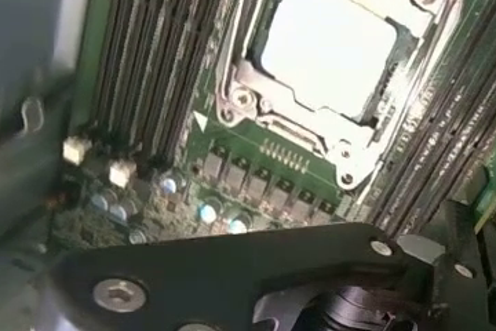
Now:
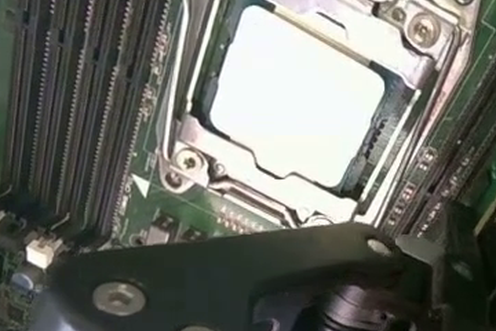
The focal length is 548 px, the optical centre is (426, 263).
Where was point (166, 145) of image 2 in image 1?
[223, 86]
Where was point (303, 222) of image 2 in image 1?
[330, 149]
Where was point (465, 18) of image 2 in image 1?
out of view
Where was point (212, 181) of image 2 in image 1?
[259, 114]
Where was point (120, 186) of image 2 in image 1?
[183, 121]
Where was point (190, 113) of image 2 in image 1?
[245, 59]
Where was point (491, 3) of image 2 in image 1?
out of view
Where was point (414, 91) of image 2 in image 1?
[418, 40]
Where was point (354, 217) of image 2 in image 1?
[371, 143]
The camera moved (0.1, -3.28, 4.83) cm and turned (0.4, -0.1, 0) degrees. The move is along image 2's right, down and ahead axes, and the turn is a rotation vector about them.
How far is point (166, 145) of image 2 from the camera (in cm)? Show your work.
Same point in image 1: (223, 86)
Lens distortion: small
Corrected for the turn = (223, 86) rotated by (-0.4, 0.1, 0) degrees = (225, 90)
Shift in x = 225 − 166 = 59 px
Pixels from centre = 225 − 426 = -201 px
Depth = (focal length × move right − pixels from centre × move ahead) / shift = (548 × 0.1 − (-201) × 4.83) / 59 = (54.8 − (-970.83)) / 59 = 1025.63 / 59 = 17.4 cm
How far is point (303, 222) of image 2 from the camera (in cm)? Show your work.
Same point in image 1: (330, 149)
Lens distortion: small
Corrected for the turn = (330, 149) rotated by (-0.4, 0.1, 0) degrees = (331, 153)
Shift in y = 153 − 222 = -69 px
Pixels from centre = 153 − 263 = -110 px
Depth = (focal length × move down − pixels from centre × move ahead) / shift = (548 × (-3.28) − (-110) × 4.83) / (-69) = (-1797.44 − (-531.3)) / (-69) = -1266.14 / (-69) = 18.3 cm
